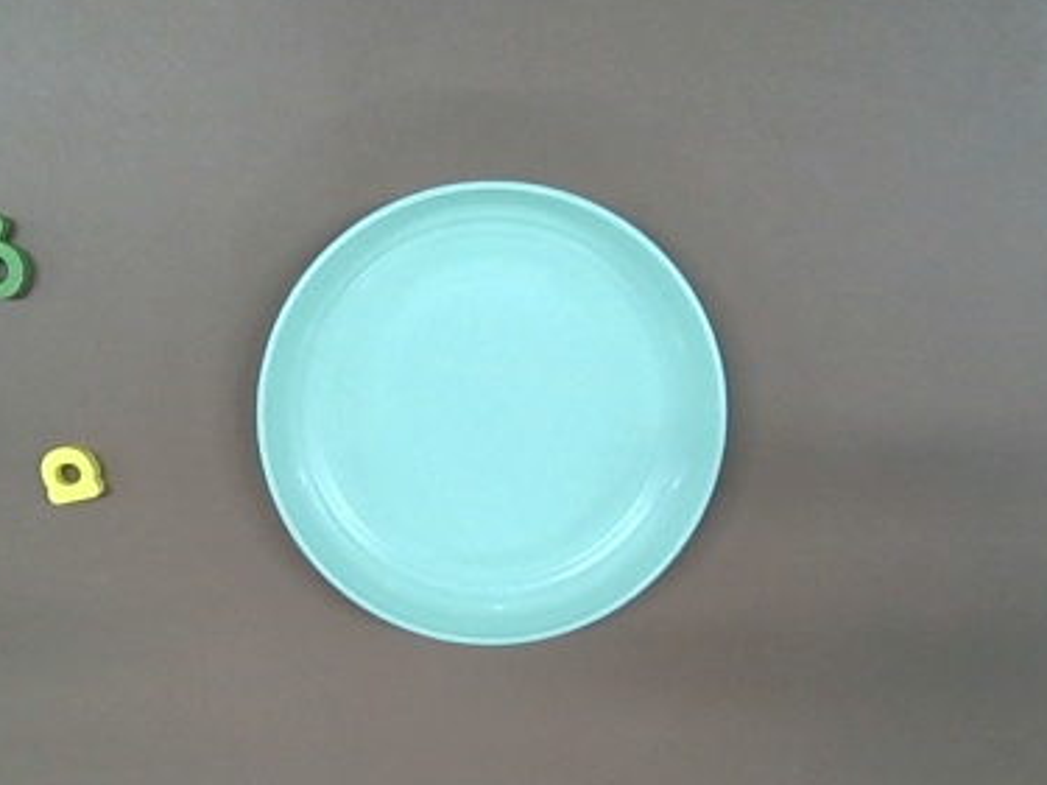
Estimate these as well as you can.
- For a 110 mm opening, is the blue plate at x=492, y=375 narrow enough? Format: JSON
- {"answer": false}
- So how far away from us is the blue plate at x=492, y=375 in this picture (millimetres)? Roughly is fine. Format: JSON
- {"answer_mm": 473}
